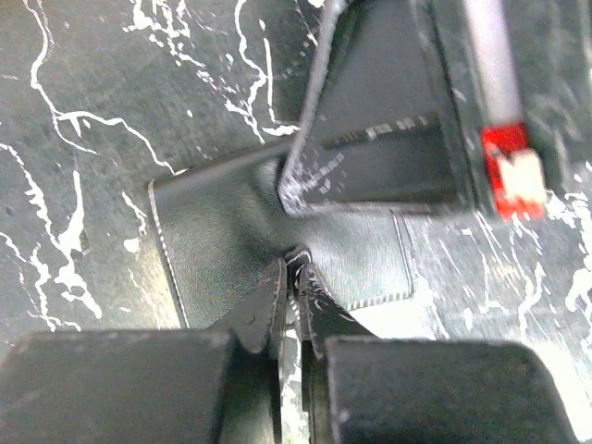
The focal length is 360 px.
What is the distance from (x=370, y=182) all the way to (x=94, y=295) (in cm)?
13.2

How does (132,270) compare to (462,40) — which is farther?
(132,270)

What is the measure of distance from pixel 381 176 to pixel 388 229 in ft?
0.210

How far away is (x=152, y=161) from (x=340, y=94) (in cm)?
9.4

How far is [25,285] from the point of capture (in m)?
0.157

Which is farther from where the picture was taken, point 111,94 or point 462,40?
point 111,94

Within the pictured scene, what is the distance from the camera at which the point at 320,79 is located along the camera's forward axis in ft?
0.340

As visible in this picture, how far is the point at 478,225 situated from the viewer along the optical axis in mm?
174

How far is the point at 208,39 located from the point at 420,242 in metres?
0.133

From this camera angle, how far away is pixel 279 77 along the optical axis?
0.160 meters

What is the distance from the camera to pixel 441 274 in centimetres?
17.4

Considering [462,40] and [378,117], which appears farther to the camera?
[378,117]

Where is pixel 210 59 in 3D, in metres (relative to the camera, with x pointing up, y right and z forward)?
(0.072, -0.038, 0.157)

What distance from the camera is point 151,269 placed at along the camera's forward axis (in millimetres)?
162

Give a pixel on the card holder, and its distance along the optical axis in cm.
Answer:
[232, 236], 15.7 cm

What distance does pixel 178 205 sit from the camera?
15.5 centimetres

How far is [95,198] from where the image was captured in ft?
0.515

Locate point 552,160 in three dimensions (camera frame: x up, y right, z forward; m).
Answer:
(0.012, 0.045, 0.063)
